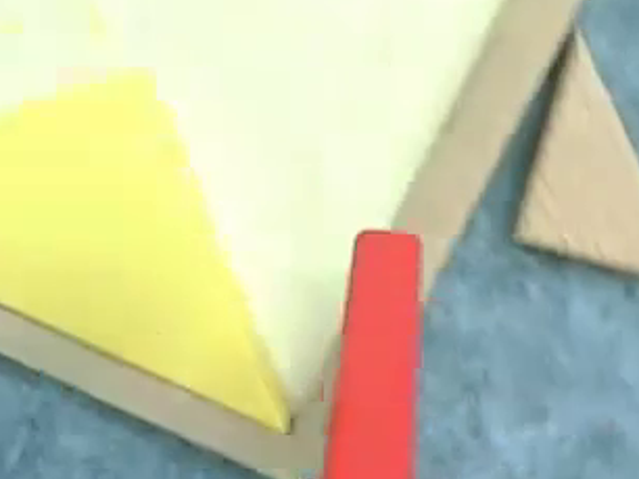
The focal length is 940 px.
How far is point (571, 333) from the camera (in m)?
0.18
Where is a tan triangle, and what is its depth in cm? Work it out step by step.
Position in the image: (598, 170)
Opposite edges: (518, 214), (638, 160)
Span in pixels = sqrt((638 - 518)**2 + (214 - 160)**2) = 132 px
Physical span ~ 2.2 cm
Depth = focal length * physical span / span in pixels = 940 * 2.2 / 132 = 15.7 cm
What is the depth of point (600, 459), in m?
0.19
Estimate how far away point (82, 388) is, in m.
0.18
